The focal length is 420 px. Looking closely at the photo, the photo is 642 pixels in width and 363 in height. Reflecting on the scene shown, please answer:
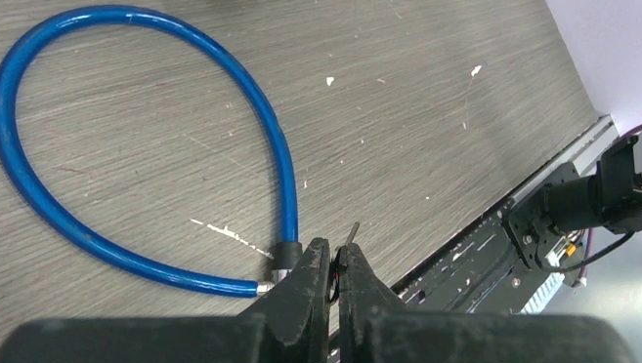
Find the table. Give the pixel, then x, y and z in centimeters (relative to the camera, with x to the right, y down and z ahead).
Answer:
[463,107], at (16.8, -8.6, 49.2)

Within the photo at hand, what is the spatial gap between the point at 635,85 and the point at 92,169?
0.777 m

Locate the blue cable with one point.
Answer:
(22,186)

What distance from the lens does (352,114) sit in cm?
39.5

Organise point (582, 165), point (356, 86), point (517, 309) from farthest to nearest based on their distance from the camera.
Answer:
point (582, 165), point (517, 309), point (356, 86)

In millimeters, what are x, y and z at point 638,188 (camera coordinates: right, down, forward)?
(313, 7, 398)

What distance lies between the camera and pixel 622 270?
59.6 cm

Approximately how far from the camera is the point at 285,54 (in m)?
0.373

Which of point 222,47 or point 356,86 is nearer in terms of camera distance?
point 222,47

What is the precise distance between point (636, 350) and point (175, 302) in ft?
2.082

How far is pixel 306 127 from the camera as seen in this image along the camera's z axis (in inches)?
14.35

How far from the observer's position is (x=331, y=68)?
15.64 inches

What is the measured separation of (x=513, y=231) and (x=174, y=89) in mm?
382

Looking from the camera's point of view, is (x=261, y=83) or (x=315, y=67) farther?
(x=315, y=67)

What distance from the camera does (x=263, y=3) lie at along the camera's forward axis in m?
0.374

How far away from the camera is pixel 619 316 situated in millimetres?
560

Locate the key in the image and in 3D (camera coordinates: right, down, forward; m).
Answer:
(353,231), at (0.028, 0.043, 0.357)

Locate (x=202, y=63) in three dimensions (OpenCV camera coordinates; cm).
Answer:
(-8.9, -8.9, 32.8)

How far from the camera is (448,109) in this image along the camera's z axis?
0.476 metres

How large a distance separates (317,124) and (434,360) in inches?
13.63
